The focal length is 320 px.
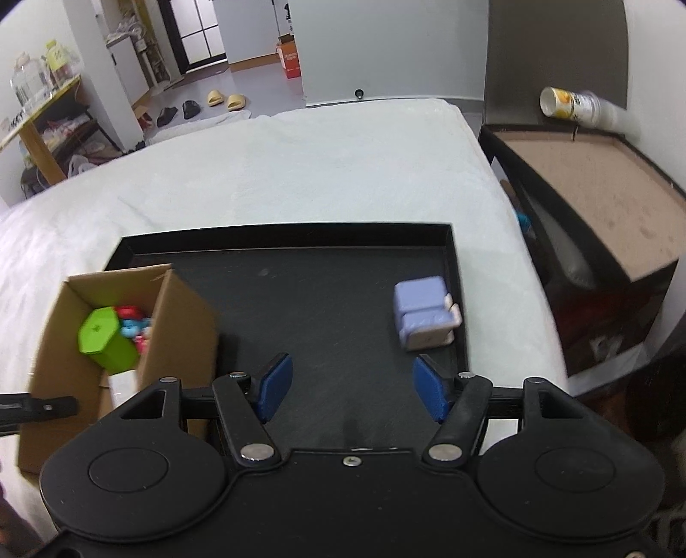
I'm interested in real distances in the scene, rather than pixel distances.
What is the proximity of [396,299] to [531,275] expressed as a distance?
14.9 centimetres

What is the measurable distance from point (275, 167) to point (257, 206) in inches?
3.18

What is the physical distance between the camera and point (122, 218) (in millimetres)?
410

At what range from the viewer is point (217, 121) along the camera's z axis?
4.750 ft

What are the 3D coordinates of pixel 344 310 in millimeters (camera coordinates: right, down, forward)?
(-7, 23, 279)

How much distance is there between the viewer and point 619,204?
13.94 inches

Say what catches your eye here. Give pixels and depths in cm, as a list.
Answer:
- white fleecy cover [300,163]: 41.6 cm
- yellow label [575,105]: 42.9 cm
- orange carton [290,56]: 163.1 cm
- black tray [300,234]: 31.0 cm
- lavender toy [425,311]: 22.7 cm
- dark cabinet [600,223]: 32.9 cm

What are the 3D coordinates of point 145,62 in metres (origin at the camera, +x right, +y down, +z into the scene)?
(-1.879, -2.007, 1.919)

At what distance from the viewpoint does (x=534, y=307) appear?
25.7cm

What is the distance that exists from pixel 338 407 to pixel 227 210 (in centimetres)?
28.3

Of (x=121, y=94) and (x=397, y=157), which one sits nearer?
(x=397, y=157)

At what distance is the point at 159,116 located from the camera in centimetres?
161.9

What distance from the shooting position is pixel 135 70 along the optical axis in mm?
1823

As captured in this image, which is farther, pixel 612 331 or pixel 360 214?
pixel 612 331

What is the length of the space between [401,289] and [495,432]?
130mm

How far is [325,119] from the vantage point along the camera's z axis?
483 mm

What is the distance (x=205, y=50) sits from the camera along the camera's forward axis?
2189 mm

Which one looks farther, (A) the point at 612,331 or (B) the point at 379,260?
(A) the point at 612,331
